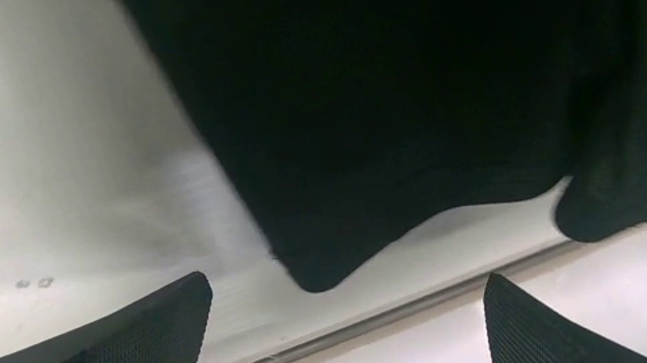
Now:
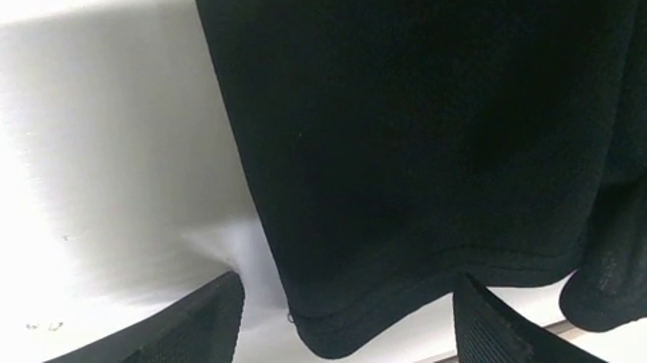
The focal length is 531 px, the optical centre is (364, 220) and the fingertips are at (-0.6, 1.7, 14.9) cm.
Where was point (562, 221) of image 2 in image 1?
[540, 126]
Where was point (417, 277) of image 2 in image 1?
[394, 204]
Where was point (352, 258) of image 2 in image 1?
[325, 189]
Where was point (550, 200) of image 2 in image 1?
[524, 106]
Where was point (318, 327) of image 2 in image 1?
[303, 261]
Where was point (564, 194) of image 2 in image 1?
[537, 96]
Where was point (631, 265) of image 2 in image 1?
[621, 167]
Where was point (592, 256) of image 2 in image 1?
[579, 161]
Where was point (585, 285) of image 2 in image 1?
[575, 196]
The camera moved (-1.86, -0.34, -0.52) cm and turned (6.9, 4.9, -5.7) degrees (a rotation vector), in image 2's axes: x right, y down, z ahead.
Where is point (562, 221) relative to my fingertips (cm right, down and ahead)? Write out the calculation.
In image 1: (540, 126)
Lens distortion: small
Without the rotation = (540, 126) rotated by (-6.9, -4.9, 5.7) degrees = (494, 207)
Parallax in x = 494 − 562 = -68 px
Pixels from centre = 494 − 364 = 130 px
Depth = (focal length × move right − pixels from centre × move ahead) / parallax = (531 × (-1.86) − 130 × (-0.52)) / (-68) = (-987.66 − (-67.6)) / (-68) = -920.06 / (-68) = 13.5 cm
Right of the camera = (x − centre x) × depth / focal length = (562 − 364) × 13.5 / 531 = 5.0 cm
Down from the camera = (y − centre y) × depth / focal length = (221 − 220) × 13.5 / 531 = 0.0 cm
Offset = (right, down, depth) − fingertips = (5.0, 0.0, 13.5) − (-0.6, 1.7, 14.9) = (5.6, -1.7, -1.4) cm
Between the fingers? no
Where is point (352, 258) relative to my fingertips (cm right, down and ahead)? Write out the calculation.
In image 1: (325, 189)
Lens distortion: small
Without the rotation = (325, 189) rotated by (-6.9, -4.9, 5.7) degrees = (279, 247)
Parallax in x = 279 − 352 = -73 px
Pixels from centre = 279 − 364 = -85 px
Depth = (focal length × move right − pixels from centre × move ahead) / parallax = (531 × (-1.86) − (-85) × (-0.52)) / (-73) = (-987.66 − 44.2) / (-73) = -1031.86 / (-73) = 14.1 cm
Right of the camera = (x − centre x) × depth / focal length = (352 − 364) × 14.1 / 531 = -0.3 cm
Down from the camera = (y − centre y) × depth / focal length = (258 − 220) × 14.1 / 531 = 1.0 cm
Offset = (right, down, depth) − fingertips = (-0.3, 1.0, 14.1) − (-0.6, 1.7, 14.9) = (0.3, -0.7, -0.8) cm
Between the fingers? maybe
